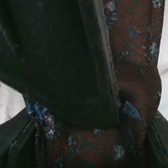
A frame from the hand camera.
Estimate depth: the spot at pixel [162, 80]. In centimeters, please. Return JSON.
Answer: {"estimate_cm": 15.4}
Please tell me the depth of the spot at pixel [89, 158] as seen from the camera. In centimeters, please. Return JSON.
Answer: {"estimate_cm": 11.4}
Who's farther from the camera here, the spot at pixel [45, 75] or the spot at pixel [99, 152]? Return JSON.
Answer: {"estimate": "spot at pixel [99, 152]"}
Could you check if the spot at pixel [162, 56] is closer to the camera than 20 cm? Return JSON.
Answer: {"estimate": true}
How far from the camera would you say the spot at pixel [128, 131] is (centimeters)? Return JSON.
Answer: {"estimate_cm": 11.4}
Can you measure the spot at pixel [3, 86] to the spot at pixel [89, 158] (centimeters)? Return JSON.
Answer: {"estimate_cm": 6.3}
Estimate the distance between the camera and the spot at pixel [3, 86]. In centimeters, please. Return JSON.
Answer: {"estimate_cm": 15.8}
